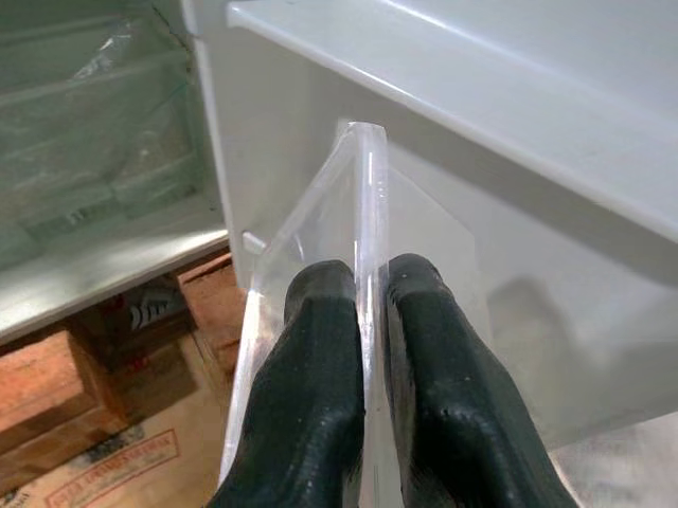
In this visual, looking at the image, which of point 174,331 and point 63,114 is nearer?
point 63,114

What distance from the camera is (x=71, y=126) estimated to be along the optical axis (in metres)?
0.454

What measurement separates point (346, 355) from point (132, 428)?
29.26 inches

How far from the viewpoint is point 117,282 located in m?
0.547

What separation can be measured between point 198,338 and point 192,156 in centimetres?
34.8

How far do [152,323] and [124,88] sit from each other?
46.4cm

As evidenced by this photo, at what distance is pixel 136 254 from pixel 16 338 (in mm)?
175

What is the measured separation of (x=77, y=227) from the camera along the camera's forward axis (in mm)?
561

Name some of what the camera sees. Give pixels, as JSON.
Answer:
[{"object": "clear plastic tray", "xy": [319, 242]}]

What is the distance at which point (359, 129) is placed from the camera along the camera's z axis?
0.131 metres

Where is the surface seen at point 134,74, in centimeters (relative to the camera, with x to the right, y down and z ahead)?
(-20.9, -17.9, 44.0)

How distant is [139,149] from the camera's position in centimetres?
53.2

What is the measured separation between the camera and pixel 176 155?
570 mm

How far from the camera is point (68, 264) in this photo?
0.547 meters

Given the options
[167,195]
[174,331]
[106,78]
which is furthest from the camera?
[174,331]

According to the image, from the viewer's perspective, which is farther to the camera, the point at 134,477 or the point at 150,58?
the point at 134,477

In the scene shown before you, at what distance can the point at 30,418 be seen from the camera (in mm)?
498

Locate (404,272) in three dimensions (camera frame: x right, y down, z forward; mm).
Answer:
(14, 5, 86)
